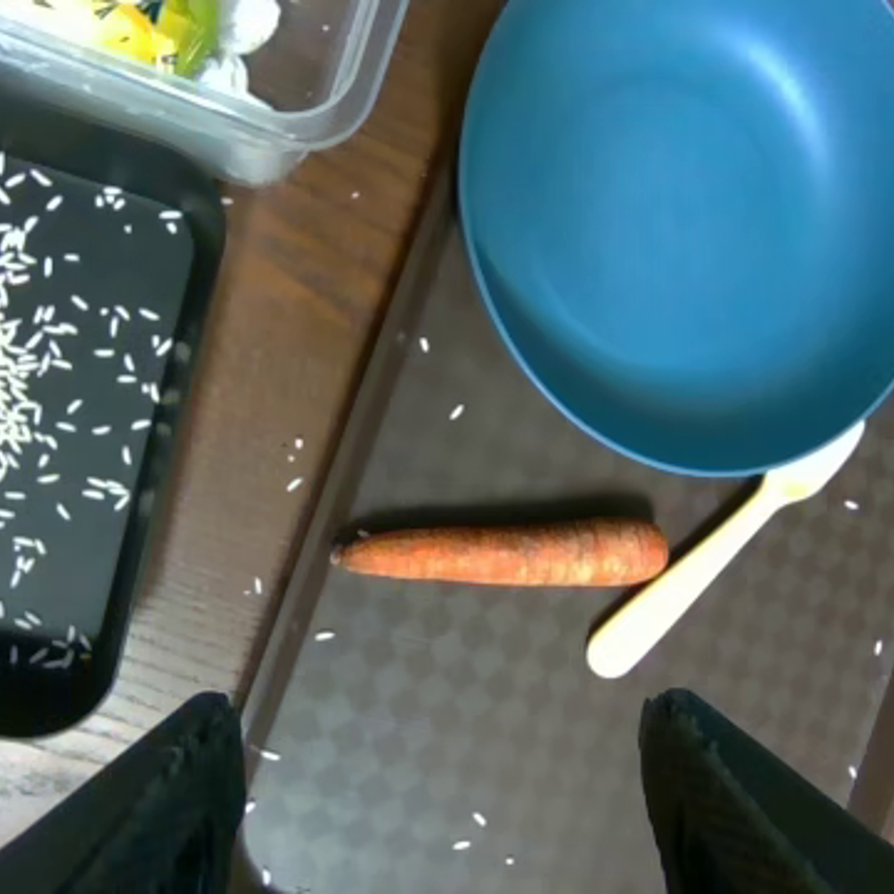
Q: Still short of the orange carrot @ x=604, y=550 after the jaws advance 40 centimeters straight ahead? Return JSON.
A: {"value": false}
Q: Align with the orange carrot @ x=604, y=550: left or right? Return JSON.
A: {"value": "right"}
